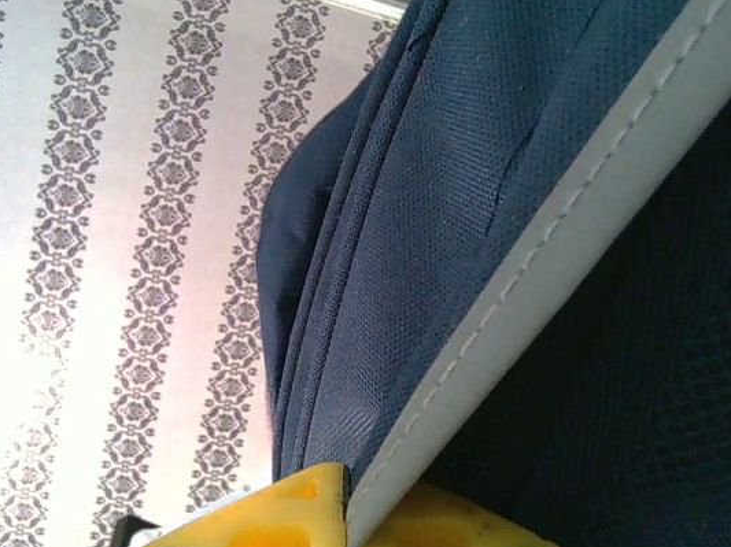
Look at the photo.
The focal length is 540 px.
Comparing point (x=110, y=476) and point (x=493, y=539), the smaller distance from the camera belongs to point (x=493, y=539).
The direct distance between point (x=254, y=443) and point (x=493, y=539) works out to 828 mm.
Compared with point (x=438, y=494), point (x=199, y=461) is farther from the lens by 744 mm.
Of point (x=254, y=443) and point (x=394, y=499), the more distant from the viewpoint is point (x=254, y=443).
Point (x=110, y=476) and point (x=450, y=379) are 884 mm apart.
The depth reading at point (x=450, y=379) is 61 mm.
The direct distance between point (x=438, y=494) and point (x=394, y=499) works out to 11 mm.
